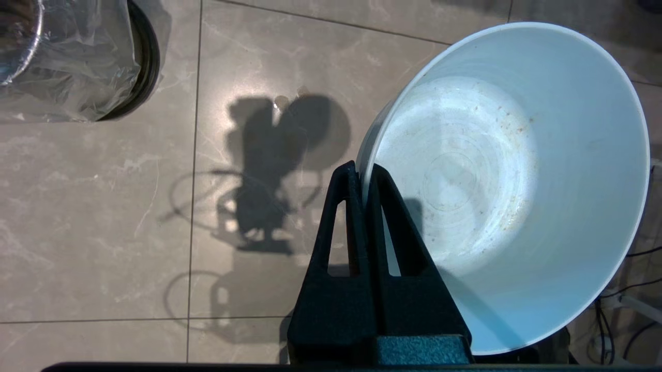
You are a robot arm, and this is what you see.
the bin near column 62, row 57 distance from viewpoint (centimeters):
30.0
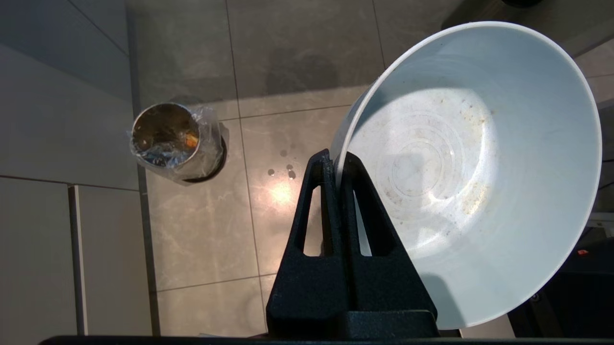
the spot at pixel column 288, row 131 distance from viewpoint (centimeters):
119.3
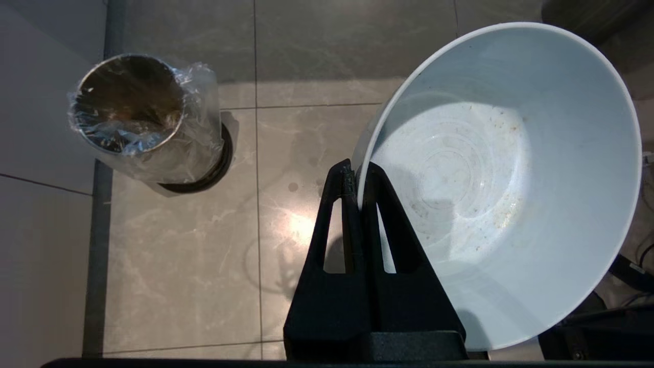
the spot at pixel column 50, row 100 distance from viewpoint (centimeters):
61.9
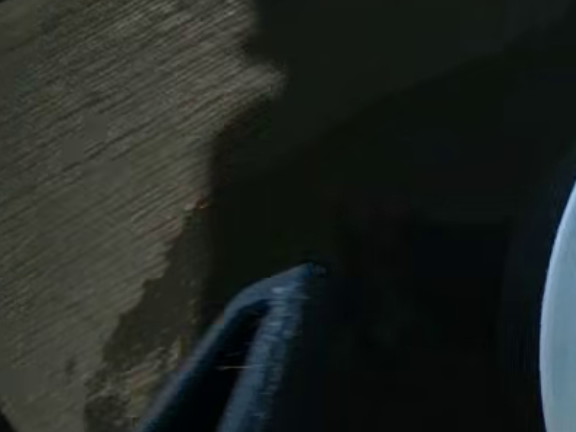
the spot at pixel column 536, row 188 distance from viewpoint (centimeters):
18.3
